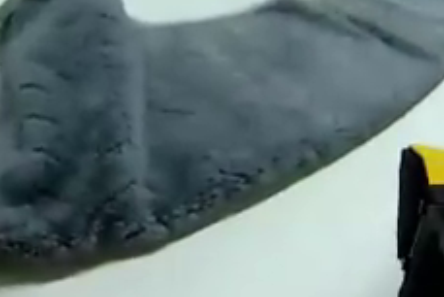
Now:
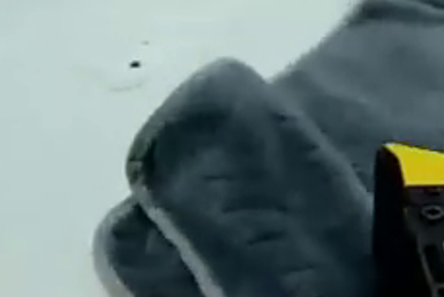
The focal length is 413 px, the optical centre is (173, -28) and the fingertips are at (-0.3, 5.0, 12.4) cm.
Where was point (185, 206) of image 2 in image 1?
[8, 63]
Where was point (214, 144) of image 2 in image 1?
[44, 13]
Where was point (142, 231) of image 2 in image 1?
out of view
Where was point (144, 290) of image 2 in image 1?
out of view
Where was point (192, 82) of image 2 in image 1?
out of view
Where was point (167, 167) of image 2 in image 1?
[15, 30]
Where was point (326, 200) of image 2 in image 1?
[99, 80]
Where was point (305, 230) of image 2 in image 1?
[69, 95]
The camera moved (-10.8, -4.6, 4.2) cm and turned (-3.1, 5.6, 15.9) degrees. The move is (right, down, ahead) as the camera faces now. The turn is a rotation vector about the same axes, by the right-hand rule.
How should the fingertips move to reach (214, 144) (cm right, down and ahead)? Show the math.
In image 1: (44, 13)
Lens distortion: significant, but it mostly cancels in the depth
Corrected for the turn = (44, 13) rotated by (3.1, -5.6, -15.9) degrees = (13, 32)
Parallax in x = 13 − 214 = -201 px
Pixels from centre = 13 − 173 = -160 px
Depth = (focal length × move right − pixels from centre × move ahead) / parallax = (413 × (-10.8) − (-160) × 4.2) / (-201) = (-4460.4 − (-672)) / (-201) = -3788.4 / (-201) = 18.8 cm
Right of the camera ≈ 2.0 cm
Down from the camera ≈ 8.4 cm
Offset = (right, down, depth) − fingertips = (2.0, 8.4, 18.8) − (-0.3, 5.0, 12.4) = (2.3, 3.4, 6.4) cm
Between the fingers? no
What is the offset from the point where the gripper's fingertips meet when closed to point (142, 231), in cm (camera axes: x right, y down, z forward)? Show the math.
In image 1: out of view, so can't triangulate
Estimated depth ≈ 18.2 cm
Right of the camera ≈ -1.6 cm
Down from the camera ≈ 13.4 cm
Offset = (right, down, depth) − fingertips = (-1.6, 13.4, 18.2) − (-0.3, 5.0, 12.4) = (-1.3, 8.4, 5.8) cm
Between the fingers? no
